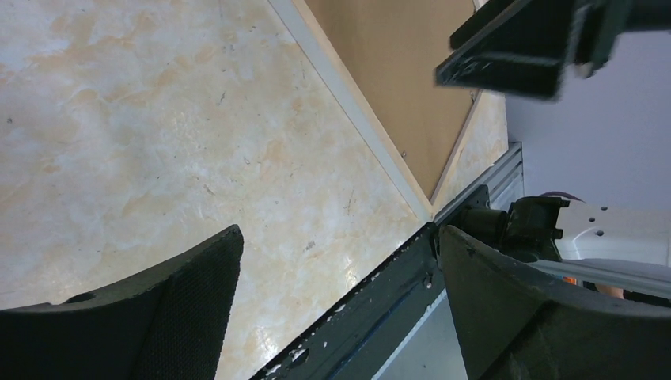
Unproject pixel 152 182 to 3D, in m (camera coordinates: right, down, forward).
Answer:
(-0.127, -0.005, 0.228)

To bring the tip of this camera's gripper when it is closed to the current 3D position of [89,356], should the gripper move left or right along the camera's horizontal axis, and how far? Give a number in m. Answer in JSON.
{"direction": "left", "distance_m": 0.043}

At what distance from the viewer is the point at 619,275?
705mm

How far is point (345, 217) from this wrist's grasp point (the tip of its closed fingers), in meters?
0.219

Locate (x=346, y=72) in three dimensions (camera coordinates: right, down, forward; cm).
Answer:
(0.5, -11.9, 34.7)

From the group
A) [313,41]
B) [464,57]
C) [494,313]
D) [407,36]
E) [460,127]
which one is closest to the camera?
[494,313]

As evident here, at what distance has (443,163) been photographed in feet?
1.666

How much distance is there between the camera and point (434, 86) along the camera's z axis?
468 millimetres

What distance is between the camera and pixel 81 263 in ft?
0.668

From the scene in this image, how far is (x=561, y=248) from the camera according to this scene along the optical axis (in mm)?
431

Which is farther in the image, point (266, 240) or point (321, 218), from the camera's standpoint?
point (321, 218)

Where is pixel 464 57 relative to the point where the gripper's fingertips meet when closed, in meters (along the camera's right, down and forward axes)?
(0.081, -0.106, 0.074)

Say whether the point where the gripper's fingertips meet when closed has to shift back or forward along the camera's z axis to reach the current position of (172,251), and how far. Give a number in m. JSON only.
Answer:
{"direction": "forward", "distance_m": 0.092}

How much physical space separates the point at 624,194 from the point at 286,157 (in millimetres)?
710

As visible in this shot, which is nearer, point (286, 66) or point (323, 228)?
point (286, 66)

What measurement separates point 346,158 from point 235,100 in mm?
136

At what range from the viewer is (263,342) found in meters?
0.304

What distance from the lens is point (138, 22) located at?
0.215 m

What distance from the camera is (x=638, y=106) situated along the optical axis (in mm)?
601

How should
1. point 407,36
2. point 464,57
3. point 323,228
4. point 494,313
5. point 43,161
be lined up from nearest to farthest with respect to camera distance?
point 494,313 → point 43,161 → point 464,57 → point 323,228 → point 407,36

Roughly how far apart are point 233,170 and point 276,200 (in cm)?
5.0

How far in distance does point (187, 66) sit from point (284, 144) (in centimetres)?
9.8

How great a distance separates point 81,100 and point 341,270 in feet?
0.882

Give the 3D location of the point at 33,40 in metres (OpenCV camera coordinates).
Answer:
(-0.165, -0.080, 0.181)

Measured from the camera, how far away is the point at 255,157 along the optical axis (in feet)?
0.931

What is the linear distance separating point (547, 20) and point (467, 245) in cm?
15.5

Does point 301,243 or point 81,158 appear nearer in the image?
point 81,158
